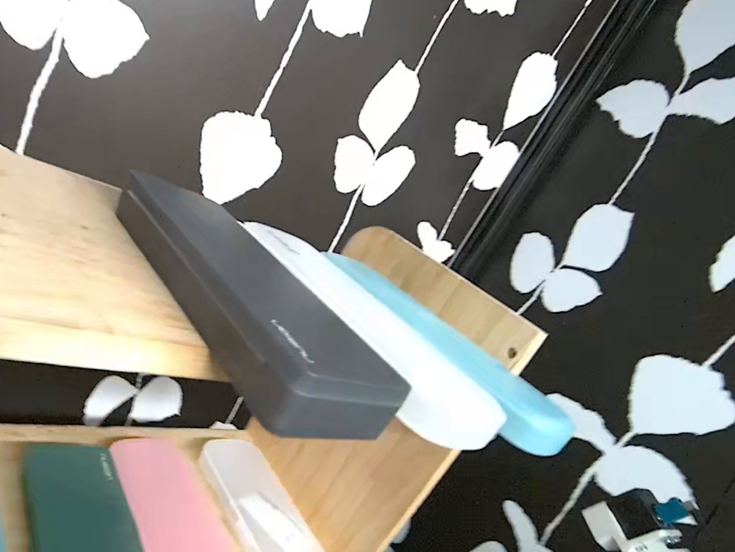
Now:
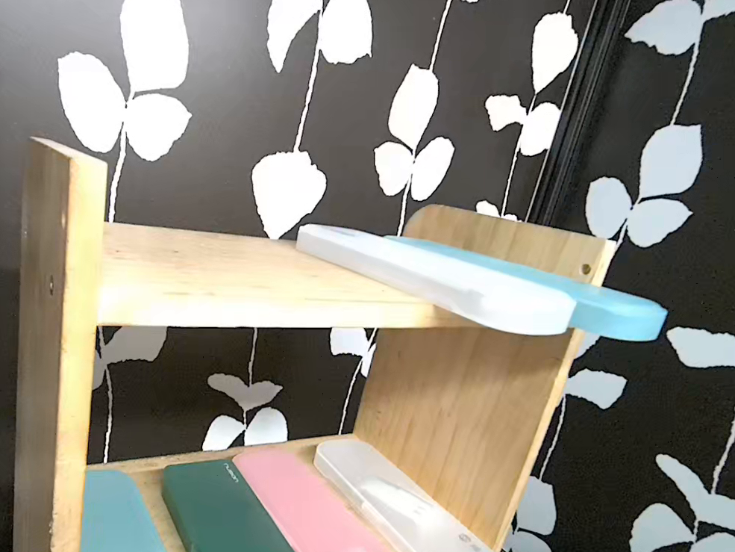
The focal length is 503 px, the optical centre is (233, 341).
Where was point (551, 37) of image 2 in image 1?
[533, 77]
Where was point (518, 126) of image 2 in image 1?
[478, 157]
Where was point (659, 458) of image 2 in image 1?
[506, 503]
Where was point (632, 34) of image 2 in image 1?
[603, 101]
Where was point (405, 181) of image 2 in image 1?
[360, 182]
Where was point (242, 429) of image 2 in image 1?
[133, 393]
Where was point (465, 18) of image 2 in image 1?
[463, 28]
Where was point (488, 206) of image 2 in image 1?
[429, 229]
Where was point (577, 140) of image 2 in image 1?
[525, 188]
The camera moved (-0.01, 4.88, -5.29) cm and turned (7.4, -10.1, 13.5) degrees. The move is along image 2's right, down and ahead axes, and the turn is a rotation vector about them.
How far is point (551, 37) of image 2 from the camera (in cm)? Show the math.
In image 1: (533, 77)
Lens distortion: small, but non-square pixels can throw off triangulation
Depth by eye: about 72.9 cm
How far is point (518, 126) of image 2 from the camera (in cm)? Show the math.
In image 1: (478, 157)
Lens distortion: small, but non-square pixels can throw off triangulation
Depth by eye: about 75.7 cm
